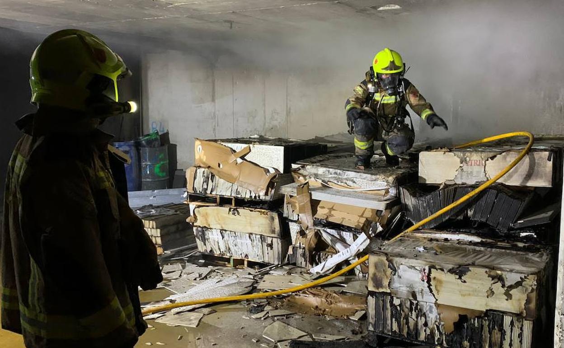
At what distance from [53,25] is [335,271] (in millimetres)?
4846

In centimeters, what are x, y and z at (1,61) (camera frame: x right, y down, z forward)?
(-407, -163, 710)

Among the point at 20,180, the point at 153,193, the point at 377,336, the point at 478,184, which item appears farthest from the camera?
the point at 153,193

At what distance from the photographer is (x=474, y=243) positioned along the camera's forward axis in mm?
3311

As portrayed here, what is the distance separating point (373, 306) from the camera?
10.1 feet

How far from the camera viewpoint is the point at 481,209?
11.8 feet

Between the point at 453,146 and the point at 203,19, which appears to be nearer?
the point at 453,146

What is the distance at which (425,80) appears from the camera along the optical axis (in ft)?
20.1

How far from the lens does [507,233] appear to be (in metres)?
3.48

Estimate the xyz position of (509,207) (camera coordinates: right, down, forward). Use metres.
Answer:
(1.62, 0.24, 3.48)

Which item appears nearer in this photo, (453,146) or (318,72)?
(453,146)

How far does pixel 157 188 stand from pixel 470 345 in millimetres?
6124

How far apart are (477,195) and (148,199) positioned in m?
4.16

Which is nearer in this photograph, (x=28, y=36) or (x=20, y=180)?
(x=20, y=180)

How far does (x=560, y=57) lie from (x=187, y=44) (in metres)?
5.09

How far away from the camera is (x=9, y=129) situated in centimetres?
729

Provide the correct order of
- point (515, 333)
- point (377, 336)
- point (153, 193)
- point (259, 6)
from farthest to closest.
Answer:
1. point (153, 193)
2. point (259, 6)
3. point (377, 336)
4. point (515, 333)

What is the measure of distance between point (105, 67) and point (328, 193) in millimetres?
2956

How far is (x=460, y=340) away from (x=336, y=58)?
462 cm

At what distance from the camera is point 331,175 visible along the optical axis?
4.47 metres

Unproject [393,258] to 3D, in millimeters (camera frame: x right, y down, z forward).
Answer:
(680, 515, 2975)

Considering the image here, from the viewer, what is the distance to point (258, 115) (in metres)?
7.45

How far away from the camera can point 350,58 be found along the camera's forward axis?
6.57m
